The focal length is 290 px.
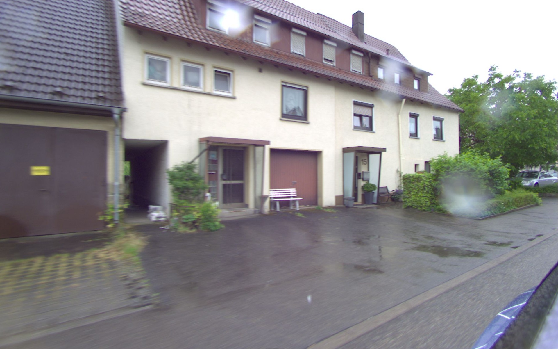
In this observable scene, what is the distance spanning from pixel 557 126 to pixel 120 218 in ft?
82.4

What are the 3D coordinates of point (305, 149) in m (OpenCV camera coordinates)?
(1.19, -0.81, 11.47)

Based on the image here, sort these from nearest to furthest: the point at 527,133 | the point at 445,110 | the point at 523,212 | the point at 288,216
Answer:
the point at 288,216 → the point at 523,212 → the point at 445,110 → the point at 527,133

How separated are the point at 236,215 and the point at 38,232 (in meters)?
4.95

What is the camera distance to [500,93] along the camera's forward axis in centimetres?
2212

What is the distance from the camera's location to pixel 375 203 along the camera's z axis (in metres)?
12.6

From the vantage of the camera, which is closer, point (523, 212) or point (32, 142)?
point (32, 142)

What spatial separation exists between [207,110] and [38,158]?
14.6 ft

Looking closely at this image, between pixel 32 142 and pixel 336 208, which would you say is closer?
pixel 32 142

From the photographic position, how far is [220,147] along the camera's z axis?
956 cm

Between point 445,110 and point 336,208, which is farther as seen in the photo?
point 445,110

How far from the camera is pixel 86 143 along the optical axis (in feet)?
24.4

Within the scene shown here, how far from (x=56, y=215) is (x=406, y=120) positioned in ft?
48.4

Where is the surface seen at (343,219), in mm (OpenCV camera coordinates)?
(2142, 1452, 9019)

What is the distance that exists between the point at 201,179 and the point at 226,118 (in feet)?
7.50

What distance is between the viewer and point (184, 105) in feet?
28.6

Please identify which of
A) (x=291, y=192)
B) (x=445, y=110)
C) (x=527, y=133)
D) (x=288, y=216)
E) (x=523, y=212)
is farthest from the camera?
(x=527, y=133)

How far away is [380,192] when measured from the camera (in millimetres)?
13431

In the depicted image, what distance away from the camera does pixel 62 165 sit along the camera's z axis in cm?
716

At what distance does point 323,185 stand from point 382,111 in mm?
5034

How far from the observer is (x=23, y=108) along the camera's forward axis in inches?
268

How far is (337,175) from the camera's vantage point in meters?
12.1

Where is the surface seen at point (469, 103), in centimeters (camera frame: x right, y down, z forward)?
(1441, -481, 2143)
